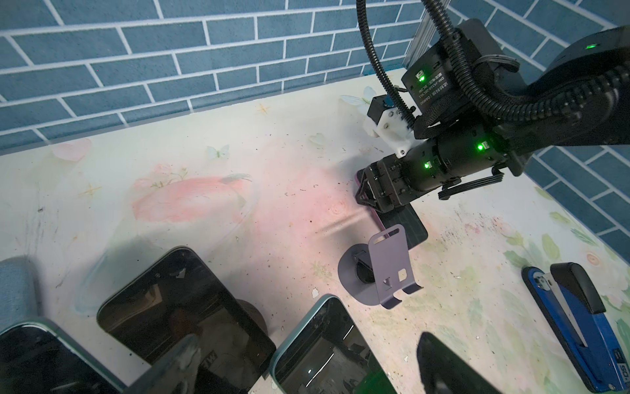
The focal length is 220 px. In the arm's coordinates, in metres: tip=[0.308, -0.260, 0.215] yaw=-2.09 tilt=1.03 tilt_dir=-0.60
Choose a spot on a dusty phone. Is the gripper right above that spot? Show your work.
Dusty phone: at (325, 360)
Going straight down, the gripper lands at: (289, 351)
Gap right in the image ≈ 0.029 m
Gap up in the image ≈ -0.004 m
Image right, in the arm's axes = (cos(yaw), sin(yaw)) = (cos(-2.09), sin(-2.09)) = (-0.496, -0.868)
Image up, in the arm's axes = (-sin(yaw), cos(yaw)) = (0.868, -0.496)
Move = gap right · image right + gap up · image up = 0.029 · (-0.496, -0.868) + (-0.004) · (0.868, -0.496) = (-0.018, -0.023) m
New position = tip + move = (0.308, -0.260) + (-0.018, -0.023) = (0.290, -0.283) m
Distance to move = √((-0.018)² + (-0.023)²) = 0.029 m
Lined up (within 0.02 m)? 0.029 ≥ 0.02, so no
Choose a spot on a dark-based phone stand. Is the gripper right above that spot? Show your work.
Dark-based phone stand: at (375, 271)
Going straight down, the gripper lands at: (289, 351)
Gap right in the image ≈ 0.104 m
Gap up in the image ≈ 0.079 m
Image right, in the arm's axes = (cos(yaw), sin(yaw)) = (cos(-2.09), sin(-2.09)) = (-0.496, -0.868)
Image up, in the arm's axes = (-sin(yaw), cos(yaw)) = (0.868, -0.496)
Move = gap right · image right + gap up · image up = 0.104 · (-0.496, -0.868) + 0.079 · (0.868, -0.496) = (0.017, -0.129) m
New position = tip + move = (0.308, -0.260) + (0.017, -0.129) = (0.325, -0.389) m
Distance to move = √(0.017² + (-0.129)²) = 0.130 m
Lined up (within 0.02 m)? 0.130 ≥ 0.02, so no
